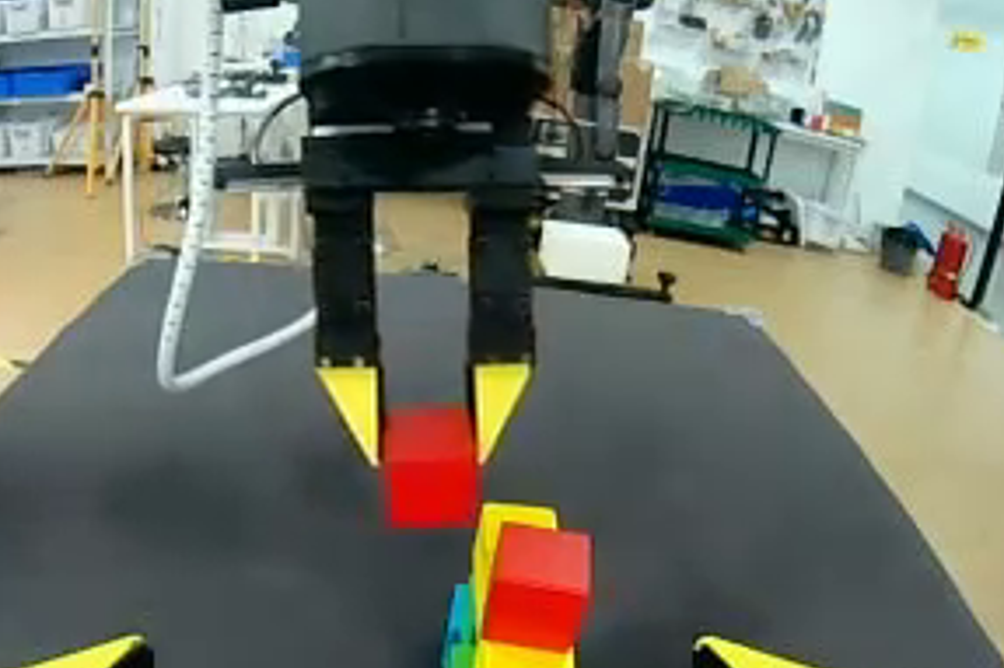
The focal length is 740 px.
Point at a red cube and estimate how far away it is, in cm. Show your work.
Location: (540, 575)
Opposite edges: (530, 644), (549, 530)
Size in the image = sqrt((549 - 530)**2 + (644 - 530)**2) = 116 px
Real size ~ 3.8 cm
Distance = focal length * real size / size in the image = 740 * 3.8 / 116 = 24.2 cm
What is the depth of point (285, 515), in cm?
41.3
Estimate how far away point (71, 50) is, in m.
3.895
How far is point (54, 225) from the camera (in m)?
3.224
